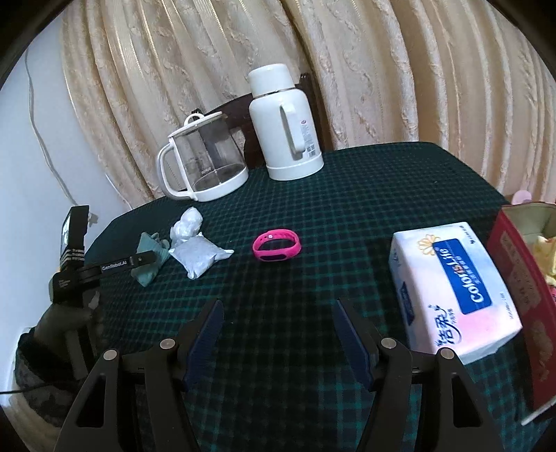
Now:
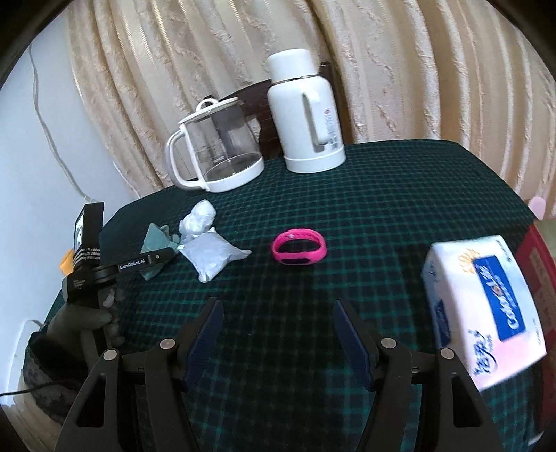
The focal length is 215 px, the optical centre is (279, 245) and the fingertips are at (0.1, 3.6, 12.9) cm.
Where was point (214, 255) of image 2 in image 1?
[201, 256]
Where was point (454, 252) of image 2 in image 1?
[413, 238]
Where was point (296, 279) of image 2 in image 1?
[274, 274]
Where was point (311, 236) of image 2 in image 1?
[288, 236]
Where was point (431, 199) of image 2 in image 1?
[402, 197]
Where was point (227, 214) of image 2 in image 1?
[214, 220]
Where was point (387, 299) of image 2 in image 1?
[356, 287]
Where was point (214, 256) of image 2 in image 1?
[201, 256]
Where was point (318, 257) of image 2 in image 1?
[293, 253]
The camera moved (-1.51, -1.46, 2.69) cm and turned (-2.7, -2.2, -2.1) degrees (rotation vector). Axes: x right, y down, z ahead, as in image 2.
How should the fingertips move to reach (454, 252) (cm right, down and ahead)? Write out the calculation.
In image 1: (413, 238)
Lens distortion: too large to triangulate
Estimated depth ≈ 13.0 cm
Right of the camera ≈ 14.0 cm
Down from the camera ≈ 0.6 cm
Offset = (right, down, depth) − fingertips = (14.0, 0.6, 13.0) − (0.1, 3.6, 12.9) = (13.9, -3.0, 0.1) cm
Is that point where the fingertips would close? no
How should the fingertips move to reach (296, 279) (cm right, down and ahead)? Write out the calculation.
In image 1: (274, 274)
Lens distortion: small
Without the rotation = (274, 274) rotated by (2.7, 2.2, 2.1) degrees = (281, 264)
Disparity in x = 281 − 296 = -15 px
Pixels from centre = 281 − 279 = 2 px
Depth = (focal length × move right − pixels from centre × move ahead) / disparity = (215 × (-1.51) − 2 × 2.69) / (-15) = (-324.65 − 5.38) / (-15) = -330.03 / (-15) = 22.0 cm
Right of the camera = (x − centre x) × depth / focal length = (296 − 279) × 22.0 / 215 = 1.7 cm
Down from the camera = (y − centre y) × depth / focal length = (279 − 245) × 22.0 / 215 = 3.5 cm
Offset = (right, down, depth) − fingertips = (1.7, 3.5, 22.0) − (0.1, 3.6, 12.9) = (1.6, -0.1, 9.1) cm
Is that point where the fingertips would close? no
